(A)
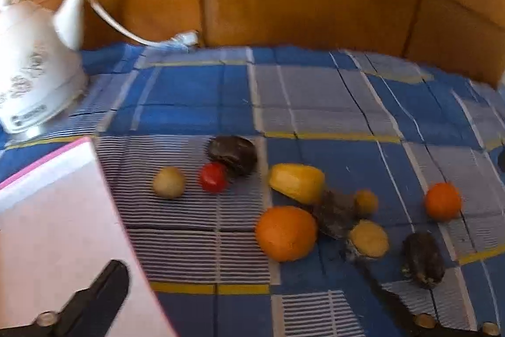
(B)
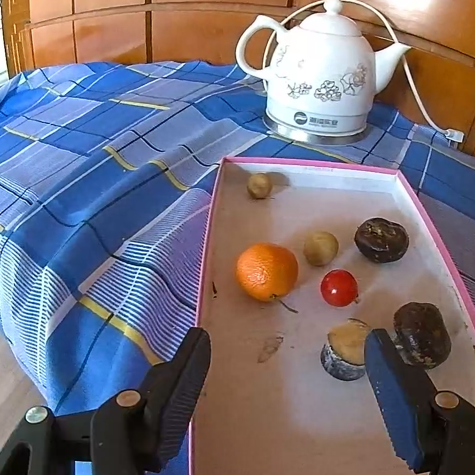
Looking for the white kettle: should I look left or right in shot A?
left

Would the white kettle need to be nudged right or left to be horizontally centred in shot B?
left

